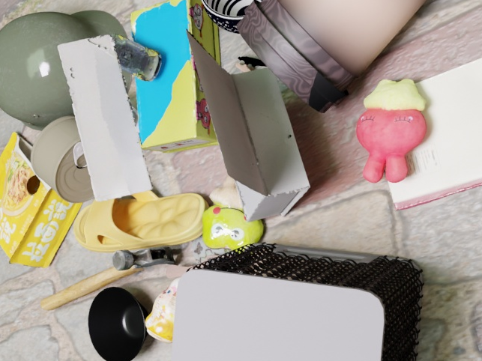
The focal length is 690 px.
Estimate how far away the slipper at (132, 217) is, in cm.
107.6
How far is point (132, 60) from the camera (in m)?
1.010
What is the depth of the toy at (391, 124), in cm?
86.3
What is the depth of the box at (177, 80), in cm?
105.0
